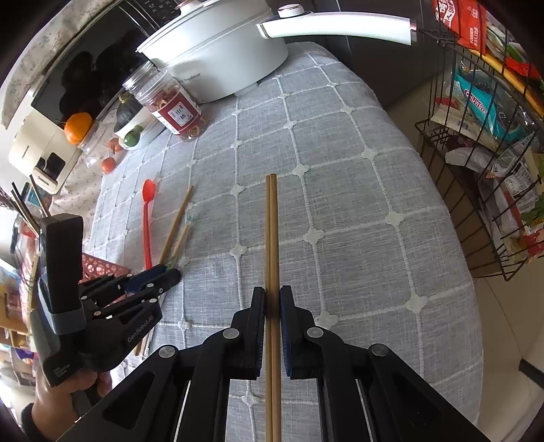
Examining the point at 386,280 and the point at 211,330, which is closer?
the point at 386,280

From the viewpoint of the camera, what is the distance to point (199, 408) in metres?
0.041

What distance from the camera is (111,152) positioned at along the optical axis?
382mm

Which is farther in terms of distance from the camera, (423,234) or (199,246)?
(199,246)

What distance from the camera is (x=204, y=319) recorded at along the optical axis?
0.185m

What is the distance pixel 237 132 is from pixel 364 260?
0.220 metres

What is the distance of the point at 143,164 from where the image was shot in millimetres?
321

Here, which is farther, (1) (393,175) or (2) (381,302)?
(1) (393,175)

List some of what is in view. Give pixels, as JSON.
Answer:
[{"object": "clear jar", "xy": [167, 102]}, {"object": "white pot", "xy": [218, 58]}, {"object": "black wire rack", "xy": [476, 170]}]

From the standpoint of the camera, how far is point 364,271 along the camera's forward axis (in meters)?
0.148

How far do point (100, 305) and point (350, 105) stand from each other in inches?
13.48

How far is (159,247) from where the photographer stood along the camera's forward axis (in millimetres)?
238

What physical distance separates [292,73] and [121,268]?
39.1cm

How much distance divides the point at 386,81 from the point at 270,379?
2.271 ft

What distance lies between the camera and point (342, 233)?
16.3 centimetres

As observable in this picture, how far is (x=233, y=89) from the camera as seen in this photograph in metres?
0.263

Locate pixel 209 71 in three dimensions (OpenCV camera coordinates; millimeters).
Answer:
(-92, -242, 219)

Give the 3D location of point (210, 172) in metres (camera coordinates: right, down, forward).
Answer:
(-0.078, -0.083, 0.242)
